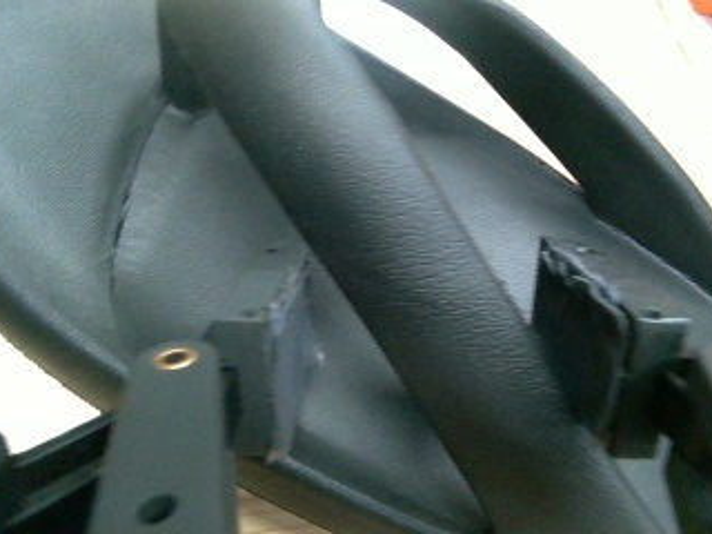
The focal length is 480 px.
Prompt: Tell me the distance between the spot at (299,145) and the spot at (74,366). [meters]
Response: 0.060

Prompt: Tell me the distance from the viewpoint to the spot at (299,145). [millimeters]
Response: 68

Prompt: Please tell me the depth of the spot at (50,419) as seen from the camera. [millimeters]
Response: 106

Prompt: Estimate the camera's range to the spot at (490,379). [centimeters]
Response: 7.0

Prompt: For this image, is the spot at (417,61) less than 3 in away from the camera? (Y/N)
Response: N

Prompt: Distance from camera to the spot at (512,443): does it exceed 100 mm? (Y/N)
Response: N

